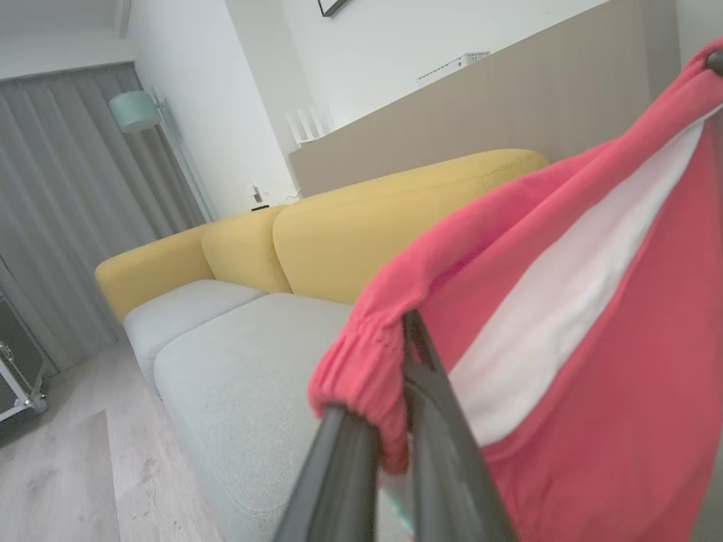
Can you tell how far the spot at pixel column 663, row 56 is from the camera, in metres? 0.727
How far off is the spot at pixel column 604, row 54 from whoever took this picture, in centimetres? 71.3
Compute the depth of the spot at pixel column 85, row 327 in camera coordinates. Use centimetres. 293.2
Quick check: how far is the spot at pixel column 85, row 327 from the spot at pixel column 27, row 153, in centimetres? 131.0
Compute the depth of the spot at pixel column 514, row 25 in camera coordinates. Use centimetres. 106.4
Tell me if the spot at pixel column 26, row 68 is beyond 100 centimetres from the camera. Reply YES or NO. YES
